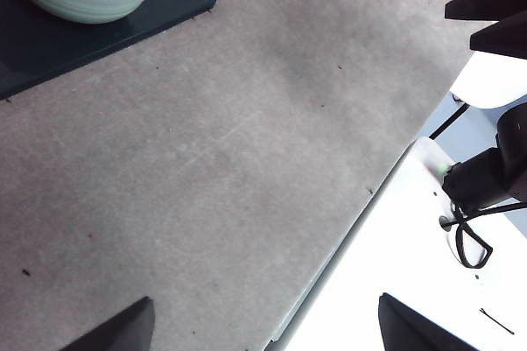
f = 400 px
In the direction the fingers point, how far is the pale green bowl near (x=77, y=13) ahead of the jaws? Report lengths in centimeters. Number only.
21.8
What's the image-vertical offset of the dark tray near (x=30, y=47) from the gripper's line in the wrist camera? Report lengths in centimeters. Number only. Positive means down.
-8.1
Calculate the gripper-frame translation, excluding approach, that aligns the gripper with the pale green bowl. Report lengths in centimeters. Number only. Positive means left and down.
(14.0, -10.4)
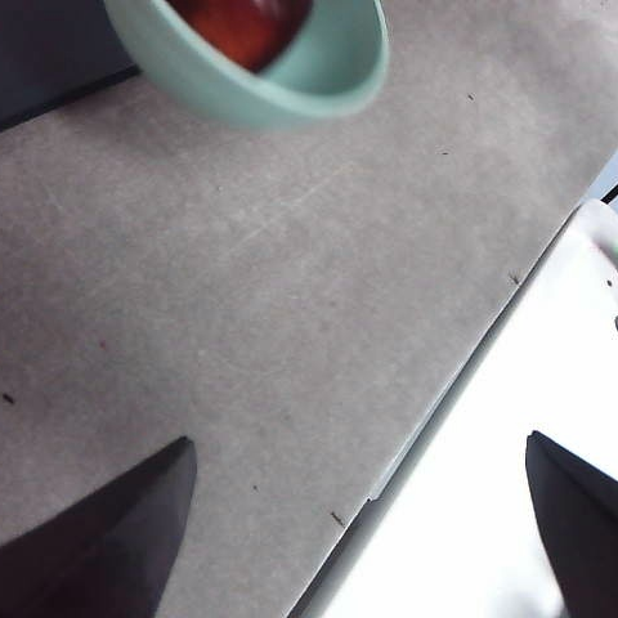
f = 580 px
In the direction the fingers point, how far is the teal bowl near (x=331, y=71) ahead of the jaws? Report lengths in centimeters. Number only.
22.4
What's the image-vertical offset of the teal bowl from the gripper's line in the wrist camera? Report lengths in centimeters. Number only. Count down as positive.
-8.0
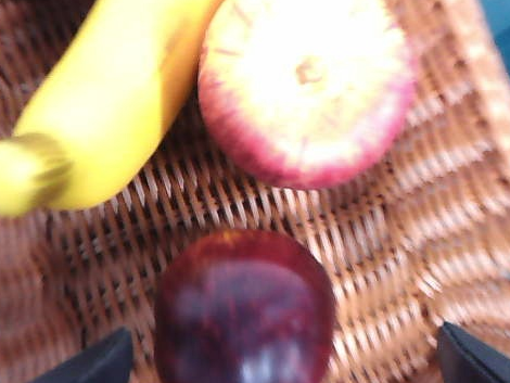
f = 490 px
In the direction the fingers point, how far is the red apple near (x=306, y=73) ahead of the jaws? Report lengths in centimeters. Number only.
3.8
What's the image-vertical offset of the red apple near (x=306, y=73) from the gripper's line in the wrist camera? Report lengths in centimeters. Number only. Count down as positive.
-6.1
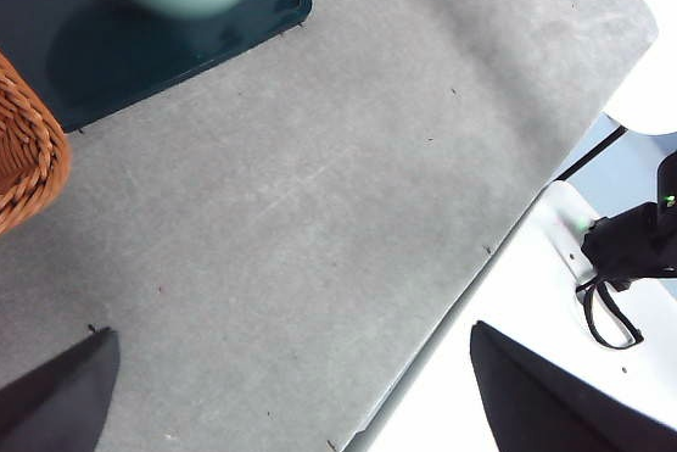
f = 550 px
In the direction the fingers point, how far is the tray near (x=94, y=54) ahead of the jaws? Report lengths in centimeters. Number only.
27.1
What's the image-vertical offset of the tray from the gripper's line in the wrist camera? Report lengths in centimeters. Number only. Count down as positive.
-3.7
